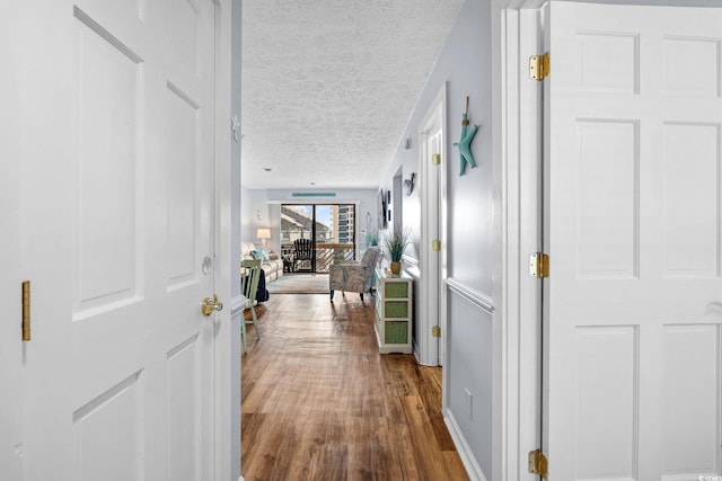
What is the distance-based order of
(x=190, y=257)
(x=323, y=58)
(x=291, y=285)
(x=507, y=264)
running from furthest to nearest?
(x=291, y=285), (x=323, y=58), (x=507, y=264), (x=190, y=257)

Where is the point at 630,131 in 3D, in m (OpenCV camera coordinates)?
(0.97, -0.40, 1.42)

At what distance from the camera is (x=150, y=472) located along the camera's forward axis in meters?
1.03

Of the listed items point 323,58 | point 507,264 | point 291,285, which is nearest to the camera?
point 507,264

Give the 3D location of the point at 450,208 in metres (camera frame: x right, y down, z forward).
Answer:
(0.55, -0.19, 2.41)

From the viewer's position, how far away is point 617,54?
1.41 m

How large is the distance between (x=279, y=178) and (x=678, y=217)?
7794 millimetres

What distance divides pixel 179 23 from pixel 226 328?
3.39 ft

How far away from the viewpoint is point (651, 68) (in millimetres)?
1409

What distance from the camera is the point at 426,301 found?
11.1ft

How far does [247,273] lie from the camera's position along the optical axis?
13.1ft

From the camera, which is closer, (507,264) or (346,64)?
(507,264)

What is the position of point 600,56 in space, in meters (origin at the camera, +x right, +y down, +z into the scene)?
(0.87, -0.66, 1.41)

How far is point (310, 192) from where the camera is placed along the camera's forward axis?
10.3 metres

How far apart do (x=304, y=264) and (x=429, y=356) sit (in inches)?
313

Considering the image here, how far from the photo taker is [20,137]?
60 centimetres

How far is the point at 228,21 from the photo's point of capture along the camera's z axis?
1459 millimetres

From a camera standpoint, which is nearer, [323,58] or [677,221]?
[677,221]

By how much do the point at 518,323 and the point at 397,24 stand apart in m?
1.77

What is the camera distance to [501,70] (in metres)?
1.48

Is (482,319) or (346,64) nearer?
(482,319)

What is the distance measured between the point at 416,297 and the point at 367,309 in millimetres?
2354

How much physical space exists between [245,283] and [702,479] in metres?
3.55
